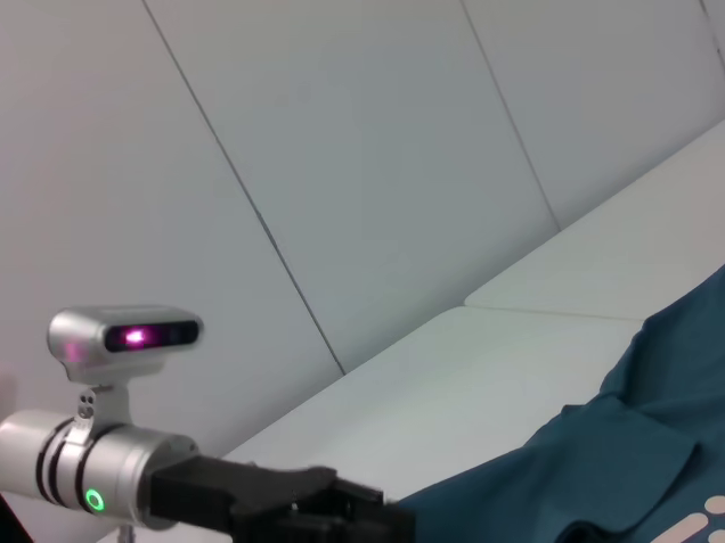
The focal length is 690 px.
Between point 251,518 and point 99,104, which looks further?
point 99,104

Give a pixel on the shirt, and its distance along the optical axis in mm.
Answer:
[613,465], 437 mm

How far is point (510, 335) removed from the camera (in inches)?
29.02

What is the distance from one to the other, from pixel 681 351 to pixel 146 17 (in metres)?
0.652

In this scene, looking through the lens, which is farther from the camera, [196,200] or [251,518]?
[196,200]

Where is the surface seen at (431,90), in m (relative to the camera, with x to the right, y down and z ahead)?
(0.094, -0.246, 0.940)

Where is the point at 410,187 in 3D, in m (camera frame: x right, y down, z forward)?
(0.066, -0.115, 0.935)

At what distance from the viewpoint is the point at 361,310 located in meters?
0.920

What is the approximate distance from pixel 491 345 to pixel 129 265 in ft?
1.376

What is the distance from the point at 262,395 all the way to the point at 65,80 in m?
0.430

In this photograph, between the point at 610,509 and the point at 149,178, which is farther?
the point at 149,178

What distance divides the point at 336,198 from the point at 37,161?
34.8 cm

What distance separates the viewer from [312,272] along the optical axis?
889mm

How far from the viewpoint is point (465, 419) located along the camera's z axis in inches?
24.09

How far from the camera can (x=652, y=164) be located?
3.567ft

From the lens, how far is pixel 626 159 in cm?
107.0

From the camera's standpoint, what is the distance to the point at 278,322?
0.875 m

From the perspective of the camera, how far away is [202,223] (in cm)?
82.8
